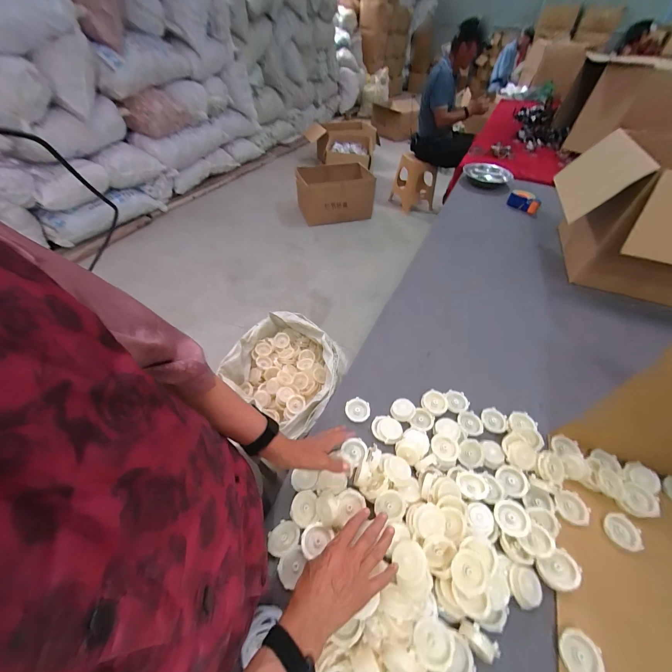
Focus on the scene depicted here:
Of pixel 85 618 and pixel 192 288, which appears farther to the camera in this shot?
pixel 192 288

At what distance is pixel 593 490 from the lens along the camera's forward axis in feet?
1.862

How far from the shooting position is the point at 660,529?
0.545 meters

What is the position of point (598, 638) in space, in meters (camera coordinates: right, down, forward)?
(0.420, 0.483, 0.452)

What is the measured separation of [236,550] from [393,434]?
440mm

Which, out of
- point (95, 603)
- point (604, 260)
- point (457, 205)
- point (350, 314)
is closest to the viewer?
point (95, 603)

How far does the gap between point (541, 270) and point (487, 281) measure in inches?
8.12

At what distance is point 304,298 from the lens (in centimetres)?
178.6

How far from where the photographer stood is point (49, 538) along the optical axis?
134 mm

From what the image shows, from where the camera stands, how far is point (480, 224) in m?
1.406

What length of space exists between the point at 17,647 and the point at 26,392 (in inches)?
3.97

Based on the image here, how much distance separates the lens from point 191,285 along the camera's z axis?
2.061 meters

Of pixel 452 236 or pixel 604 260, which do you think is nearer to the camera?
pixel 604 260

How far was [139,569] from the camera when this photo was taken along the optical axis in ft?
0.551

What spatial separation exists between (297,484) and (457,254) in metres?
1.382

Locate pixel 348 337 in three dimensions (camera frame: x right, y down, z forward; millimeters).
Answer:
(74, 8, 1720)

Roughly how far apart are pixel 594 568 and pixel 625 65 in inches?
100.11

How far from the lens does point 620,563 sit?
1.682 ft

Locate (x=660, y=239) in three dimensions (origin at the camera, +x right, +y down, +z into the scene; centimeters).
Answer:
(95.6, -28.4, 83.4)

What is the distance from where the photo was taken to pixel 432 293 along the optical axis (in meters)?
1.580

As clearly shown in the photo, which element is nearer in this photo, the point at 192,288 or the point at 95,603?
the point at 95,603

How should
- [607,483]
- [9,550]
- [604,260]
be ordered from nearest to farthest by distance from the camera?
[9,550], [607,483], [604,260]

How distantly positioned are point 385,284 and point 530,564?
66.52 inches
